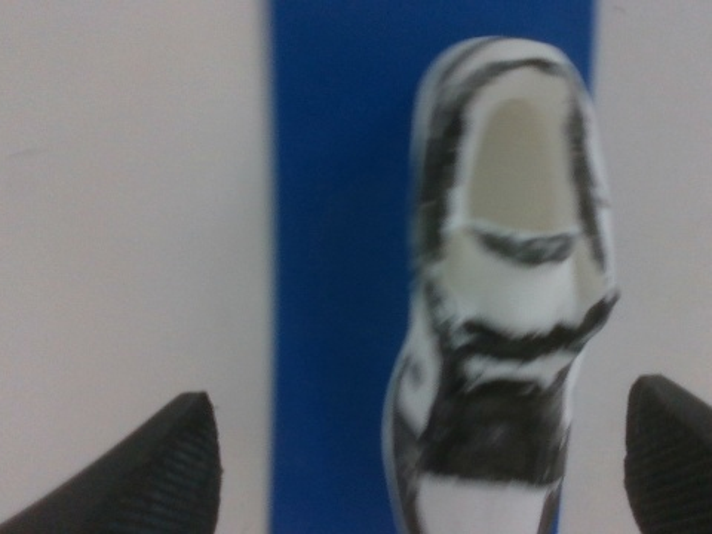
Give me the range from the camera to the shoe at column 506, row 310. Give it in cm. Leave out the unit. 14.8
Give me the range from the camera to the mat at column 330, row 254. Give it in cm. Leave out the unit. 21.8
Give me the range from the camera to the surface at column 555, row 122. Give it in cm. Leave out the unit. 15.6
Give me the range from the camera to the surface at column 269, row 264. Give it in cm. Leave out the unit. 22.2
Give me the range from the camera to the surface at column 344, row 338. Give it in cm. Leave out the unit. 22.1
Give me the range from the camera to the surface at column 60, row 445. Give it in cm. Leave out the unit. 23.3
